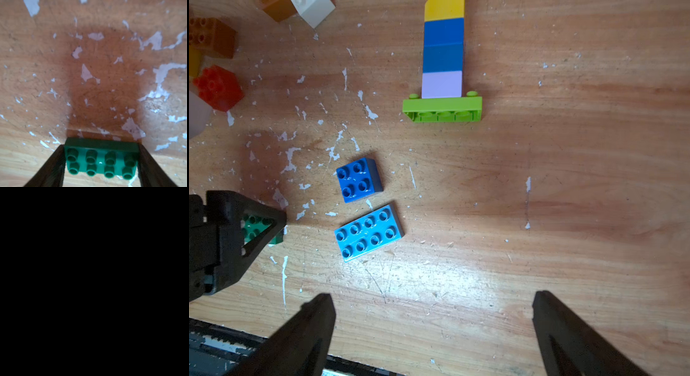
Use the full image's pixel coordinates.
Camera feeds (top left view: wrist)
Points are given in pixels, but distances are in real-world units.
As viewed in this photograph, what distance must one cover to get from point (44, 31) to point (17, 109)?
6.9 centimetres

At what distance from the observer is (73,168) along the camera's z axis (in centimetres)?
9.5

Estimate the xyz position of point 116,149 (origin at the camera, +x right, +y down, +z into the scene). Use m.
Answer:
(0.019, 0.043, 0.087)

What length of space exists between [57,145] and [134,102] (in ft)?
0.285

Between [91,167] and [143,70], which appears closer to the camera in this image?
[143,70]

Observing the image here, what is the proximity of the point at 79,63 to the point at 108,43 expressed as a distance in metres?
0.022

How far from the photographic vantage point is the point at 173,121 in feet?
0.252

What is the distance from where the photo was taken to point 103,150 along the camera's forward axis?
0.088 metres

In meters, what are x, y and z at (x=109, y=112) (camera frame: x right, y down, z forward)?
(0.013, 0.014, 0.083)

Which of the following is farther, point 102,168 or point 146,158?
point 102,168

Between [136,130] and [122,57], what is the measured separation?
0.188ft

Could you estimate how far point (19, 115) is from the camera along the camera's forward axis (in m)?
0.102

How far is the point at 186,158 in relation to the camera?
3.51 inches

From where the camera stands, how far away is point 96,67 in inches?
2.77

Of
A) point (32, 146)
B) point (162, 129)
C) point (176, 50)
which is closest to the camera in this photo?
point (176, 50)

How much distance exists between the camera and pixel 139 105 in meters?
0.076

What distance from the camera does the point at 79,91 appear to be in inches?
3.17
